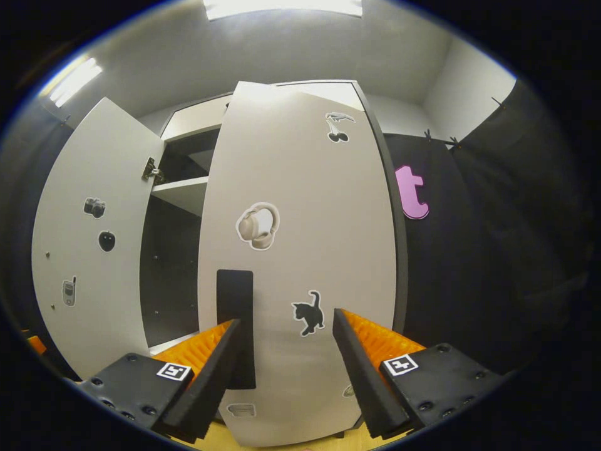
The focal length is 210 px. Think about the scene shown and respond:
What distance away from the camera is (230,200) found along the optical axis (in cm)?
26.6

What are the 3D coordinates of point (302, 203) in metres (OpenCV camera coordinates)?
(0.003, -0.034, 0.275)

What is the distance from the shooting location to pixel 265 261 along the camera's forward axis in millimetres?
253

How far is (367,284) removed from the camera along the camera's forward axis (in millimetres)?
247

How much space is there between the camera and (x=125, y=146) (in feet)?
0.886

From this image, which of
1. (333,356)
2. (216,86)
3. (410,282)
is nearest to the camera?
(333,356)

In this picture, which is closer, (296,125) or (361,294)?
(361,294)

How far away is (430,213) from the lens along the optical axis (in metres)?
0.747

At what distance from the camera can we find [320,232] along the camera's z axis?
266 mm

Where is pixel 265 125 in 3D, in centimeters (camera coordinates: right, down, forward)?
(-5.7, -19.5, 30.2)

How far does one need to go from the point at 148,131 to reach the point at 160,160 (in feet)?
0.314

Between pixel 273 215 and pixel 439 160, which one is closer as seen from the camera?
pixel 273 215

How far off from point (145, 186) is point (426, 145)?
1.228 meters

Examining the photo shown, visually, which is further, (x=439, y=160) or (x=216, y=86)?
(x=216, y=86)

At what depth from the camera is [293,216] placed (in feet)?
0.884

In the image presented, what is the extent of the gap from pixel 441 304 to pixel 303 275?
77.4 cm

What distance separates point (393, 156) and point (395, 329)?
0.880 m

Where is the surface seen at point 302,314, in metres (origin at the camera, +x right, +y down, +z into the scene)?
(0.004, 0.131, 0.236)

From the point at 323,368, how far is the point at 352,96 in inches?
22.83

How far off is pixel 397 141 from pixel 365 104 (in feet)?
2.201

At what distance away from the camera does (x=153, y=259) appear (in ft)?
1.267

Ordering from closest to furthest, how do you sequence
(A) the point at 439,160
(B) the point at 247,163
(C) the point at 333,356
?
(C) the point at 333,356 < (B) the point at 247,163 < (A) the point at 439,160

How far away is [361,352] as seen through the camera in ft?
0.275
